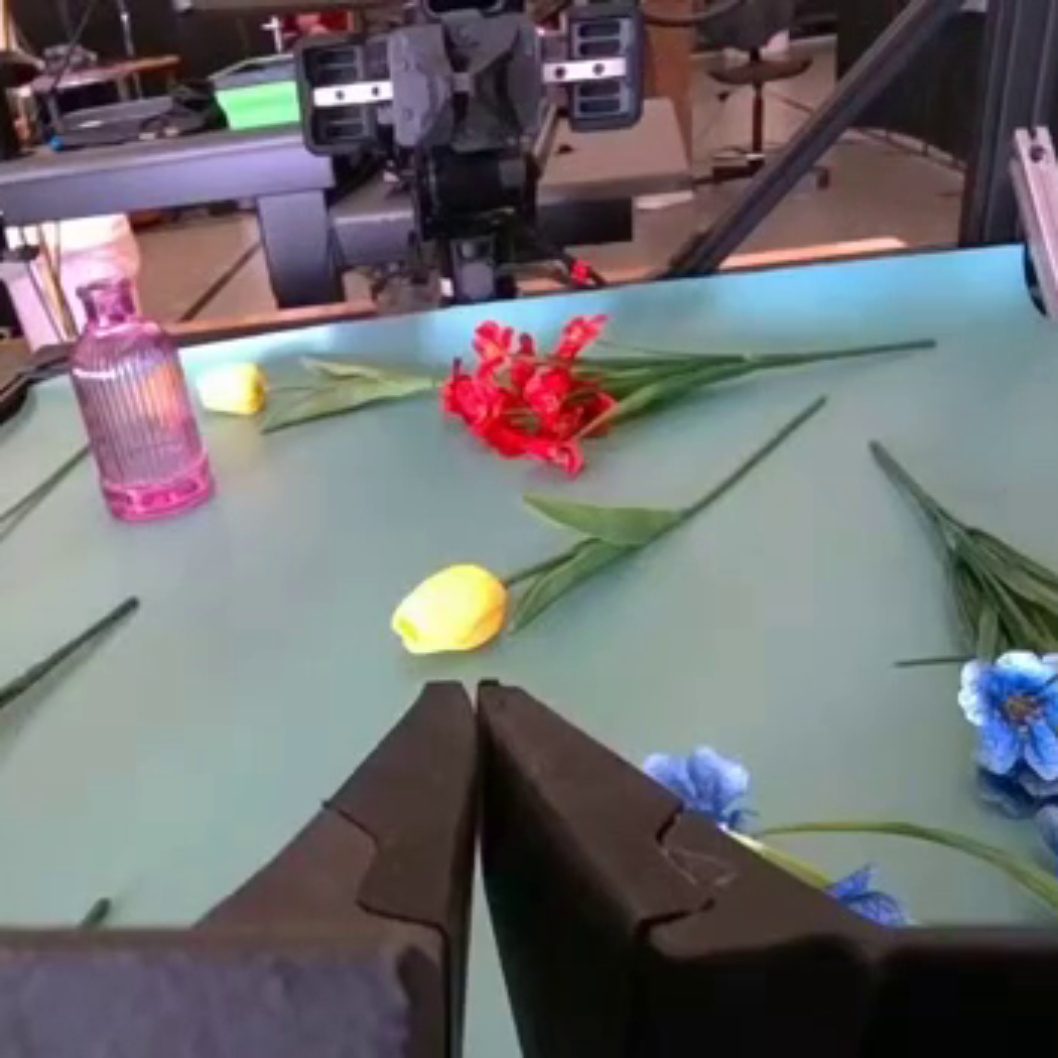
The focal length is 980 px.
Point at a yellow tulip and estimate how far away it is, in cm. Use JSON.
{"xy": [448, 618], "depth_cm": 38.1}
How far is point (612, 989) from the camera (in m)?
0.06
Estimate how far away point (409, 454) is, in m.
0.57
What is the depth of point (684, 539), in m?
0.45
